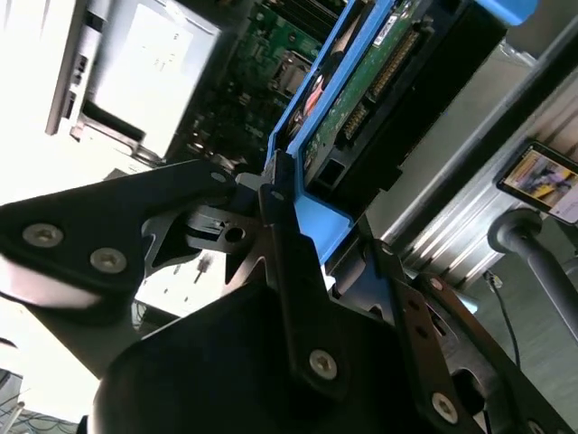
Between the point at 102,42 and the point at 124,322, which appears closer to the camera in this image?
the point at 124,322

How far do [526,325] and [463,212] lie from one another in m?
1.712

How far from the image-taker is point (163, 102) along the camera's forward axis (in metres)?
0.316

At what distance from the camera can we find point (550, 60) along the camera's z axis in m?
0.280

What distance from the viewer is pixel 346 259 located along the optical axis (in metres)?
0.130

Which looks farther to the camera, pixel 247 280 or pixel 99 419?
pixel 247 280

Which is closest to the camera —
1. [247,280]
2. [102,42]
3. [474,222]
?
[247,280]

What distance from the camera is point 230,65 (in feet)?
1.420

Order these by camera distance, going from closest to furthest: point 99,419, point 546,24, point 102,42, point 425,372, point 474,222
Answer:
1. point 99,419
2. point 425,372
3. point 102,42
4. point 546,24
5. point 474,222

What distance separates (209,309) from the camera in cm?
7.2

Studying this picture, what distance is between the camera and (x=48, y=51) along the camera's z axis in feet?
0.933

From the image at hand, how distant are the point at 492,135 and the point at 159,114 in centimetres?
29.7

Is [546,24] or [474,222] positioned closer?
[546,24]

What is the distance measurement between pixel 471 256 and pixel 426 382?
0.587 meters

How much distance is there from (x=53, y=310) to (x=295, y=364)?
0.149ft

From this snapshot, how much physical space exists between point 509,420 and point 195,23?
1.021 feet

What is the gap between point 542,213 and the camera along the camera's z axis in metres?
0.542

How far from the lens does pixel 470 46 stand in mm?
100

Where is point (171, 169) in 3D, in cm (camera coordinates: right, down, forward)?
(-3.3, -1.3, 10.1)

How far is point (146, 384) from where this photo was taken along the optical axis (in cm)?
5.4

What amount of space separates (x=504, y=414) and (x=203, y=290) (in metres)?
0.603

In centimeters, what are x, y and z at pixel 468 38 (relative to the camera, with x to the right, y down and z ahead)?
(5.0, -4.9, 9.9)

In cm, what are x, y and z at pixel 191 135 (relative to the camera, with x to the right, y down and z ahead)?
(-11.9, -9.9, 44.2)
